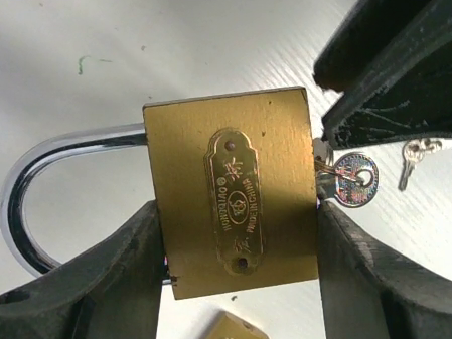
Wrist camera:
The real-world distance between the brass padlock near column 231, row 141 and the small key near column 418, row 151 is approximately 19.9cm.
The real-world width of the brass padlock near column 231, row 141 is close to 4.9cm.
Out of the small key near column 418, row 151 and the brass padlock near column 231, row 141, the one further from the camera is the small key.
